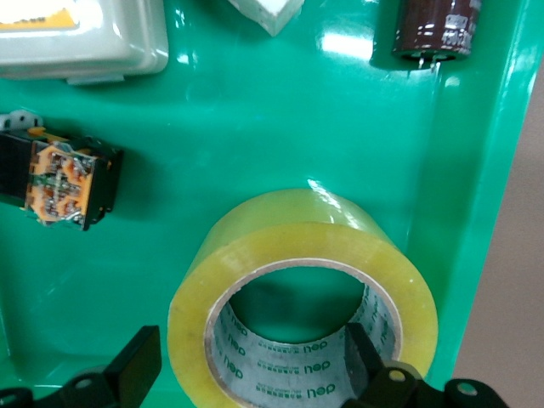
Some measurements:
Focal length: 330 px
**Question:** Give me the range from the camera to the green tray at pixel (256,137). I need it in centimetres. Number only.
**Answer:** 14.9

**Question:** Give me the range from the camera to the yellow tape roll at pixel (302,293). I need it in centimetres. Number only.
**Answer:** 17.5

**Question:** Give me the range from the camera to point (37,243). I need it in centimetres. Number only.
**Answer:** 16.1

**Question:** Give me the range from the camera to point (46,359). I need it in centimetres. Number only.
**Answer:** 18.2

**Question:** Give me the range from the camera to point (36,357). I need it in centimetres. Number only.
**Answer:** 18.1

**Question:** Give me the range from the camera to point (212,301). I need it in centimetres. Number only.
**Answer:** 12.0

